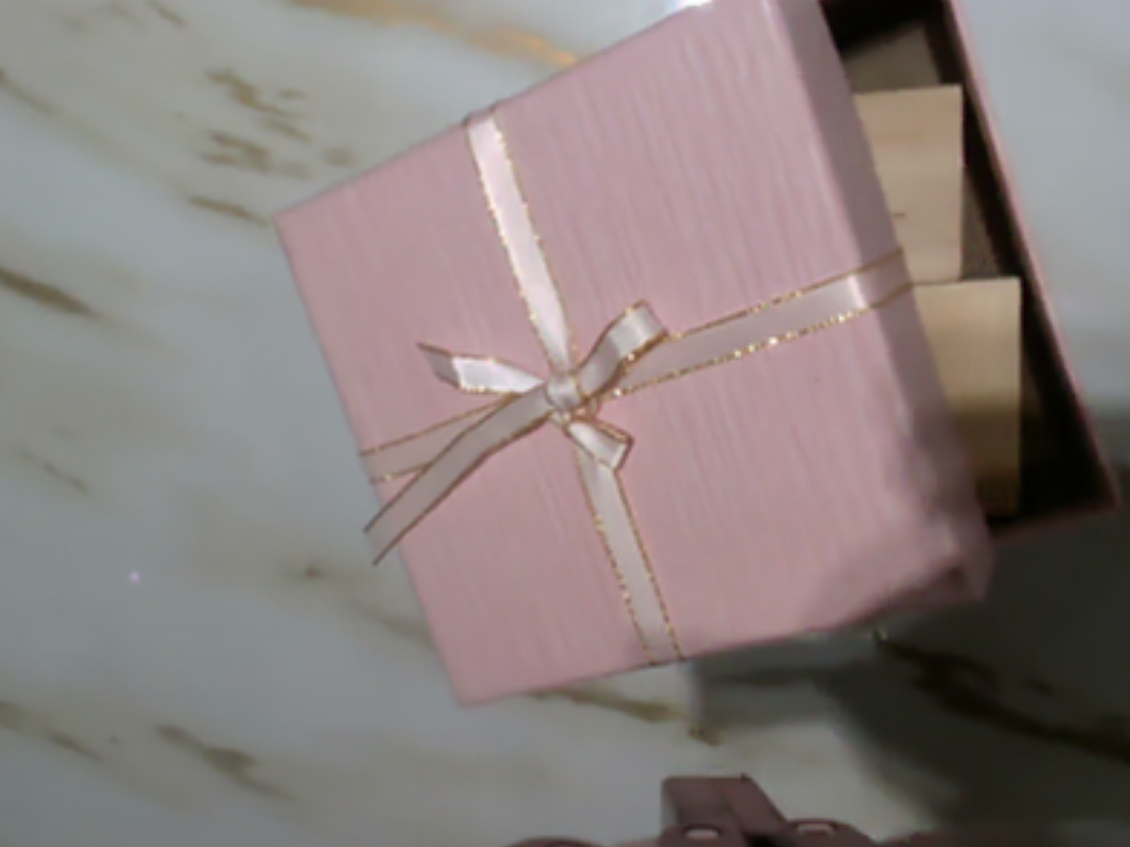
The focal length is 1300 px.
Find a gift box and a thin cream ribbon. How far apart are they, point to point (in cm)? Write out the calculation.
Gift box: at (606, 280), depth ≈ 32.2 cm
Thin cream ribbon: at (644, 355), depth ≈ 32.2 cm
Offset in the image plane ≈ 2.1 cm
Depth offset = 32.2 - 32.2 = 0.0 cm
Total distance = √(offset in the image plane² + depth offset²) = √(2.1² + 0.0²) = 2.1 cm
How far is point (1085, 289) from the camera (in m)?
0.377
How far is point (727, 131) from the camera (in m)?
0.299
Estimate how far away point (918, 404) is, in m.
0.304
